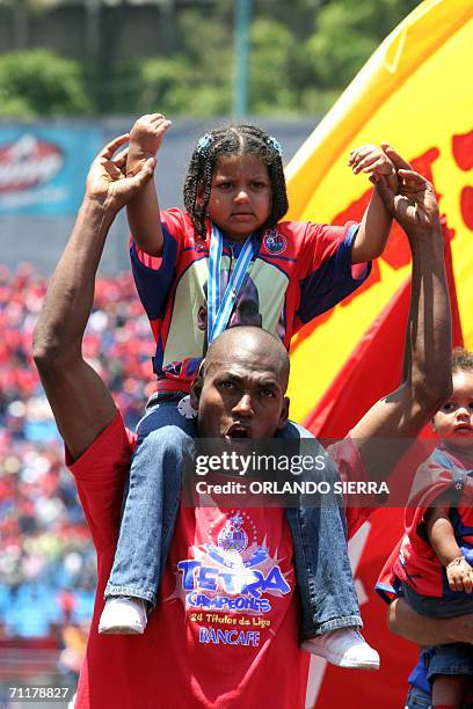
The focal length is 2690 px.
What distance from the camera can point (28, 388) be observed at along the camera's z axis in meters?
35.3

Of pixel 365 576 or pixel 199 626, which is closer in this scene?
pixel 199 626

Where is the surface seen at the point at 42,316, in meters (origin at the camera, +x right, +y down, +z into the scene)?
(-0.38, -0.07, 5.21)

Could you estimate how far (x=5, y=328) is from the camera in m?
37.4

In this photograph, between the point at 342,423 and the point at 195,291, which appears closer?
the point at 195,291

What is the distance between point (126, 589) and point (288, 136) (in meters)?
31.8

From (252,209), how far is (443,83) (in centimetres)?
210

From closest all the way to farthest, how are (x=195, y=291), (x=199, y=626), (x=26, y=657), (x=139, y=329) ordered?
(x=199, y=626) < (x=195, y=291) < (x=26, y=657) < (x=139, y=329)

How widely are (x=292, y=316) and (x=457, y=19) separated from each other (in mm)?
2171

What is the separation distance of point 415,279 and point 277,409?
1.51ft

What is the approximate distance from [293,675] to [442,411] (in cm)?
142

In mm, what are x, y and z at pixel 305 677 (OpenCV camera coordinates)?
(141, 662, 5516)

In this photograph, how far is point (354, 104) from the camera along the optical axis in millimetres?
8453

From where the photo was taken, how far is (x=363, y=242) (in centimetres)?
619

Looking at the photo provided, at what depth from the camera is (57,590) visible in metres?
26.2

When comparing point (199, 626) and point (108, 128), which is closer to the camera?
point (199, 626)

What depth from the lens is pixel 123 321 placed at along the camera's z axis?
124 feet

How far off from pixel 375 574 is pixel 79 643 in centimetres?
1400

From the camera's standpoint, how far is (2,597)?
26.0 meters

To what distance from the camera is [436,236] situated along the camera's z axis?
219 inches

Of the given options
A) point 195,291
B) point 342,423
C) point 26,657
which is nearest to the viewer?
point 195,291

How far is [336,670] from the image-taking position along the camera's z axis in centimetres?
777

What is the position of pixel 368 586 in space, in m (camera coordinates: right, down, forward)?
(0.38, 0.67, 7.82)
